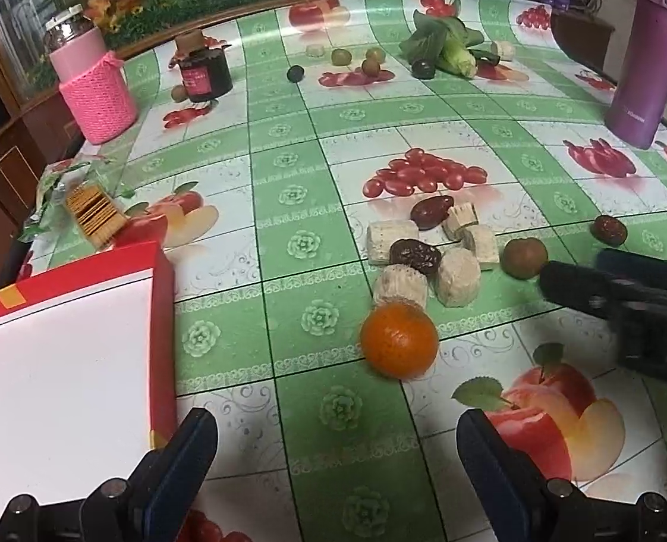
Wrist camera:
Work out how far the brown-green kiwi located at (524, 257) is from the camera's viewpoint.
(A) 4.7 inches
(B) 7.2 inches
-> B
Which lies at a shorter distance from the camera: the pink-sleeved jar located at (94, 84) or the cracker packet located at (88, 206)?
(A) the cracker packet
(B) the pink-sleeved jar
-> A
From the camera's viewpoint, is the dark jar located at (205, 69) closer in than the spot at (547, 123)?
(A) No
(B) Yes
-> A
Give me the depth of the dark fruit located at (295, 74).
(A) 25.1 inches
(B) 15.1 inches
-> B
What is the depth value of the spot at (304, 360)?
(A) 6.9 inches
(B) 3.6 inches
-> A
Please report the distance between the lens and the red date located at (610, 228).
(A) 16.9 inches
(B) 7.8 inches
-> B
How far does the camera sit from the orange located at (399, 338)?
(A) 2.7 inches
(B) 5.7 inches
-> B
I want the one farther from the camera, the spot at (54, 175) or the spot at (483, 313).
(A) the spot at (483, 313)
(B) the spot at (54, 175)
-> B
